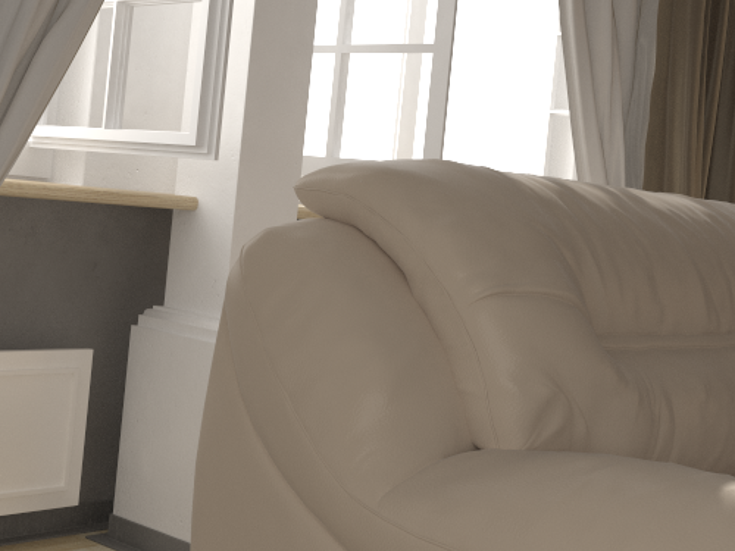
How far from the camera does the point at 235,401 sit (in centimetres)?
176

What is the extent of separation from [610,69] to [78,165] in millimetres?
1322

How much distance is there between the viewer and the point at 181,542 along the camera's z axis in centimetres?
283

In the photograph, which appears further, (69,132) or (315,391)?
(69,132)

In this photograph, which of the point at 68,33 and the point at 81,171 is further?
the point at 81,171

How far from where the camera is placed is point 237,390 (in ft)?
5.79

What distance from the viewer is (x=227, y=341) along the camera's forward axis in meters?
1.80

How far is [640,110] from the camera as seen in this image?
3477 mm

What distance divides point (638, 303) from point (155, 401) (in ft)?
4.38

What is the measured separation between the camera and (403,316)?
1.69 meters

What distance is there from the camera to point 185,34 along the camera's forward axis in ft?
10.3

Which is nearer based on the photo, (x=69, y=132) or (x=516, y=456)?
(x=516, y=456)

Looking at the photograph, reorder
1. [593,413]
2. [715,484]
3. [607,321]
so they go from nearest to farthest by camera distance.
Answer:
[715,484]
[593,413]
[607,321]

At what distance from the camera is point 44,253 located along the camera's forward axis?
2.90m

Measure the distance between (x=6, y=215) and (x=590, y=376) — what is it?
5.19ft

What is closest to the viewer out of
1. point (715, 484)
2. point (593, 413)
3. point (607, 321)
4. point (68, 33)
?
point (715, 484)

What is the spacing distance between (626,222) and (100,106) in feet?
4.67

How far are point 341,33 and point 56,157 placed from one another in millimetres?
766

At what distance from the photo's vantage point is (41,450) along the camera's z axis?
2825 mm

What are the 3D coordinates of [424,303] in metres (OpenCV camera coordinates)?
(0.07, 0.04, 1.71)

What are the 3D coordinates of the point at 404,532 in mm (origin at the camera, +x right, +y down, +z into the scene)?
(42, 293, 1512)

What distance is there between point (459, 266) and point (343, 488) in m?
0.32

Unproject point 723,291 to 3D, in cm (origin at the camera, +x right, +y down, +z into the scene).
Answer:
(57, 2, 213)
